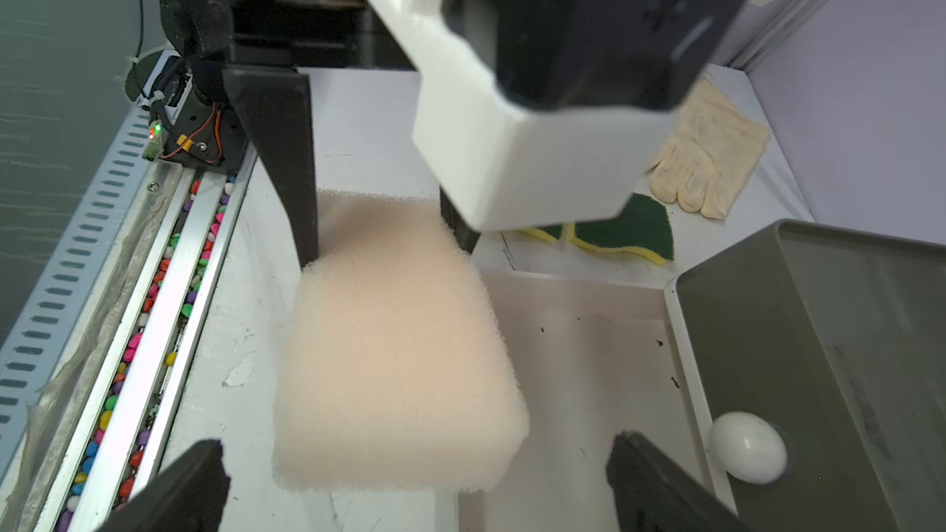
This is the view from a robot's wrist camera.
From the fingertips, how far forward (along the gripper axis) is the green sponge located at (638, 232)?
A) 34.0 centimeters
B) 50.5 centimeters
A
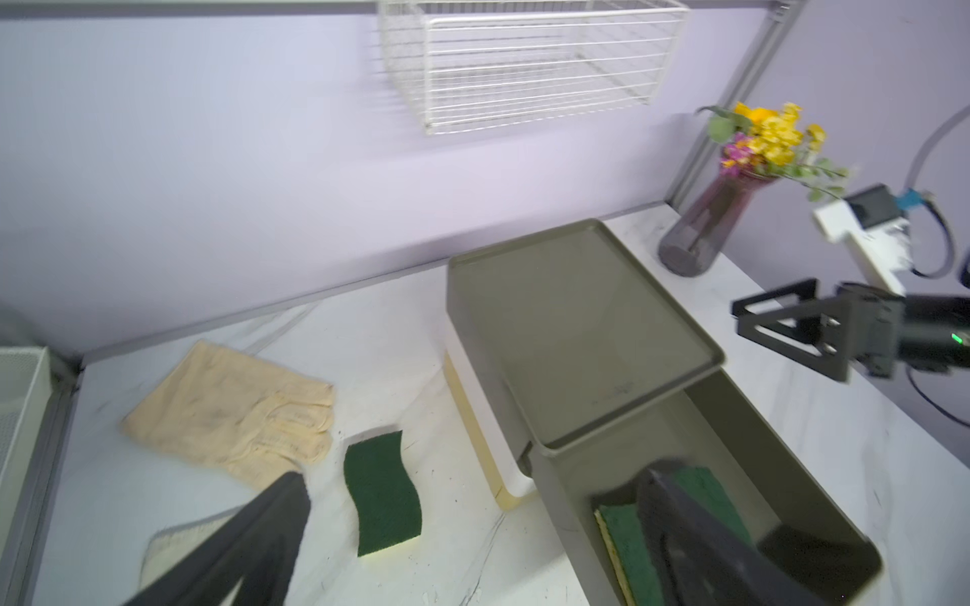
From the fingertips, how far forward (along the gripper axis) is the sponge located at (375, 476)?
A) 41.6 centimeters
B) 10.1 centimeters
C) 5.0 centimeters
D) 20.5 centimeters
D
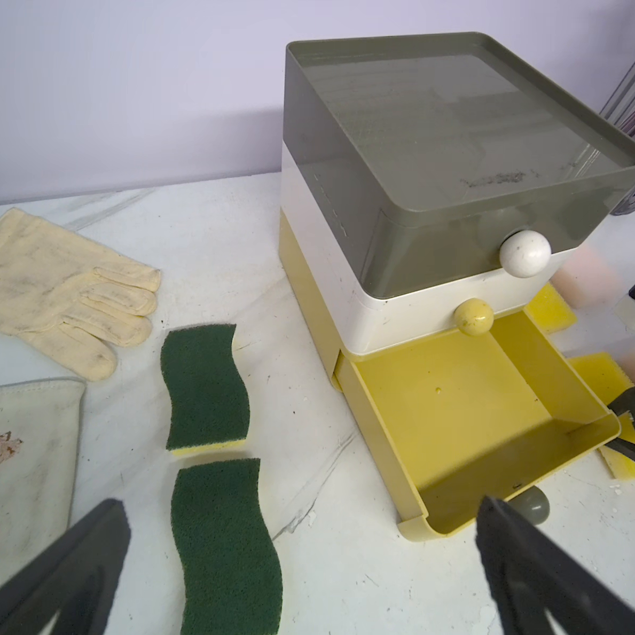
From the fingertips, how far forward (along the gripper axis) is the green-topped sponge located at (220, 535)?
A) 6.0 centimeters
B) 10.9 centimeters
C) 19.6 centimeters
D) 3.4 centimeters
B
